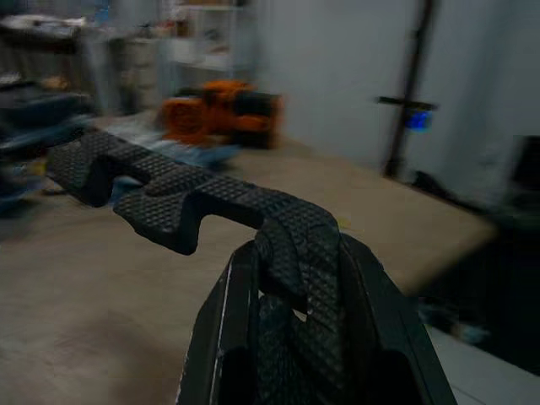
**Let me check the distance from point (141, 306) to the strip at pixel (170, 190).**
About 16.5 centimeters

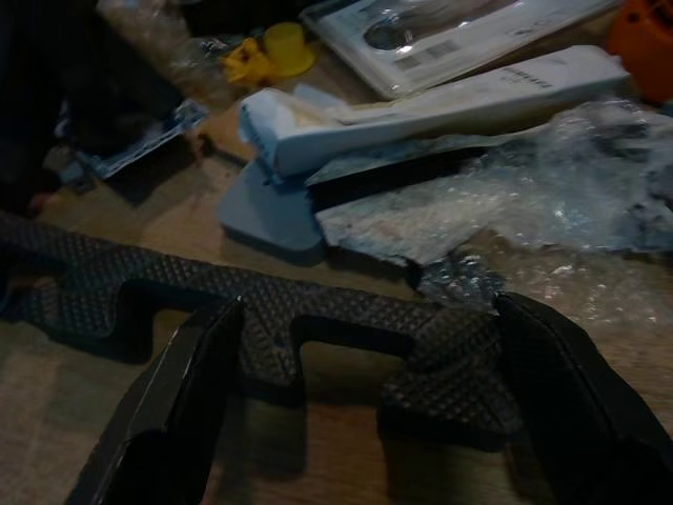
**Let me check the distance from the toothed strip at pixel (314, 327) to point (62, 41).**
About 14.0 centimeters

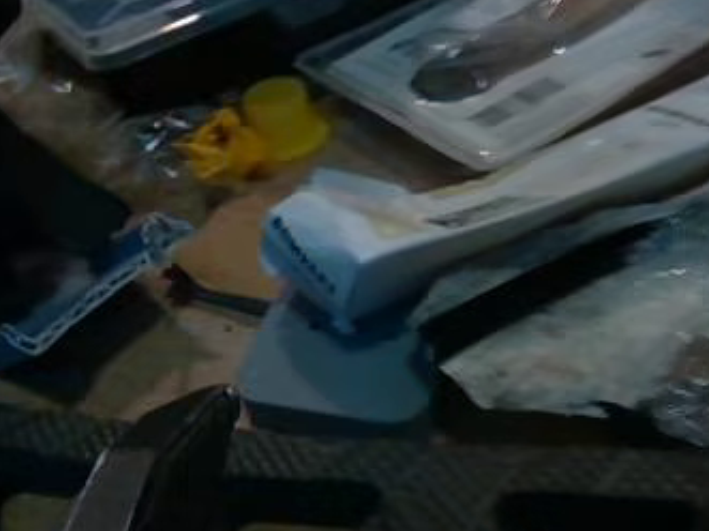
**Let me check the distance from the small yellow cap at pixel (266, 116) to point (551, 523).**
About 17.3 centimeters

